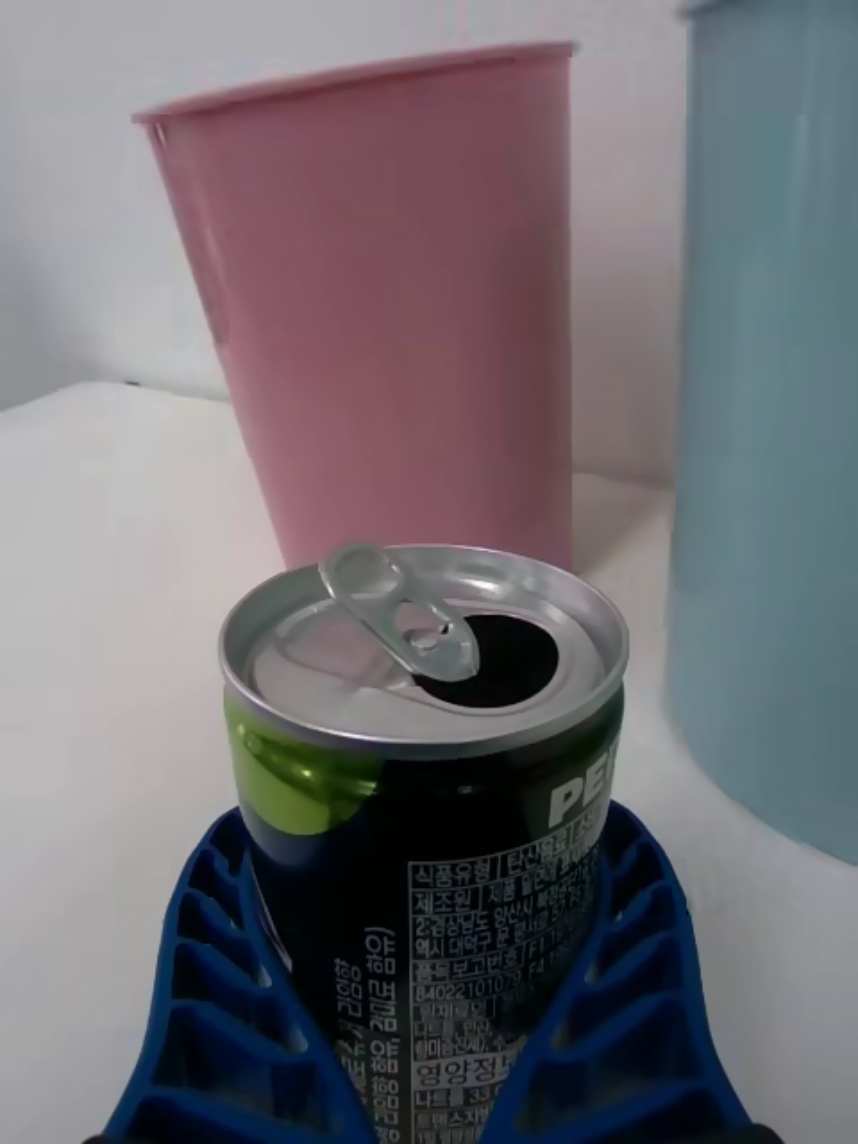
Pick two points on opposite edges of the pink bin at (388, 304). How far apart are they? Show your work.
True span ≈ 14.2 cm
Edges: (205, 307), (570, 305)
Span in the image = √((570 − 205)² + (307 − 305)²) = 365 px
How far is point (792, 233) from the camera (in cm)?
14.2
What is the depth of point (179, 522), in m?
0.471
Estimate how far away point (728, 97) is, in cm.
14.6
